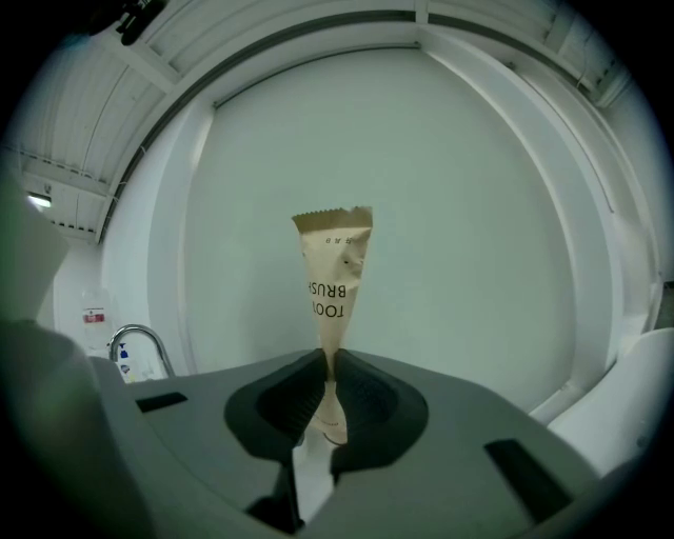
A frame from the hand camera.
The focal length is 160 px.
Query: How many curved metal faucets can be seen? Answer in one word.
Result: One
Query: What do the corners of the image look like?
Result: The corners are dark because of the round fisheye view.
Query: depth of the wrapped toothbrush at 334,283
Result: 99 mm.
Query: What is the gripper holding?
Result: a beige toothbrush packet
